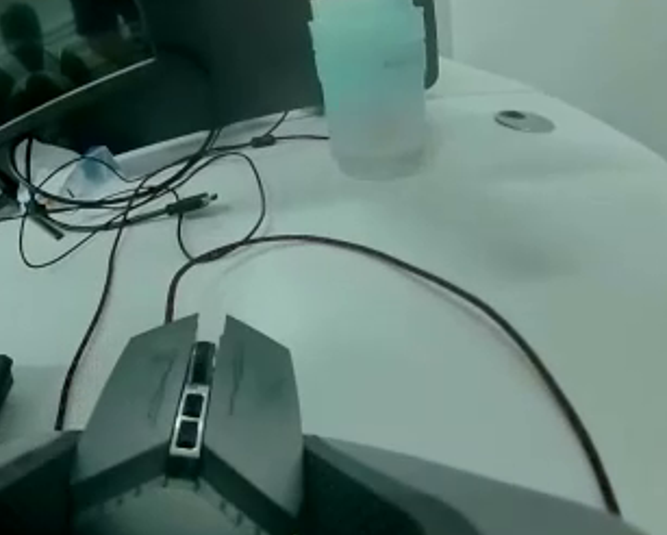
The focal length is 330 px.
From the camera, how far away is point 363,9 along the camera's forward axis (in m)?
0.192

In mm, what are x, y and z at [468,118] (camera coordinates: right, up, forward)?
(160, 163, 376)

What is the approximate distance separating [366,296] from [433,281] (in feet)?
0.120

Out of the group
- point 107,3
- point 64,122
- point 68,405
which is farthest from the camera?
point 64,122

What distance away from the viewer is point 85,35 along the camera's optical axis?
0.201 m

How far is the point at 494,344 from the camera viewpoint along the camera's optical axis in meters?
0.158

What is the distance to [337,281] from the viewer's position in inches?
7.48

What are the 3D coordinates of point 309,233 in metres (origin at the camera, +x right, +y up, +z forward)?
(-0.015, 0.022, 0.224)

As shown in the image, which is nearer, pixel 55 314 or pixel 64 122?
pixel 55 314

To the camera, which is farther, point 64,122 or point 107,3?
point 64,122

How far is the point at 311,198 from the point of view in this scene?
25.7 cm

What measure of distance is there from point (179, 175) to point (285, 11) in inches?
8.92

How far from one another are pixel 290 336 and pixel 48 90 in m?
0.322

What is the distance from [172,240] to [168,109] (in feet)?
0.818

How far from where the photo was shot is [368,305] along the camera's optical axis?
6.98 inches

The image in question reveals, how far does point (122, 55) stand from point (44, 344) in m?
0.258

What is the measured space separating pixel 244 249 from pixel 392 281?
95 millimetres

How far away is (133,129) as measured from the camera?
1.205 ft

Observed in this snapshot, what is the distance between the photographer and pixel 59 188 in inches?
10.63

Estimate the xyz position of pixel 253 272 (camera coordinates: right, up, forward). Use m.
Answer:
(-0.048, -0.003, 0.197)

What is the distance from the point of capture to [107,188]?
1.054ft

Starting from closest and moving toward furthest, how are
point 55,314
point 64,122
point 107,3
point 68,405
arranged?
1. point 68,405
2. point 55,314
3. point 107,3
4. point 64,122

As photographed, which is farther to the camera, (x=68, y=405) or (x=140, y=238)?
(x=140, y=238)
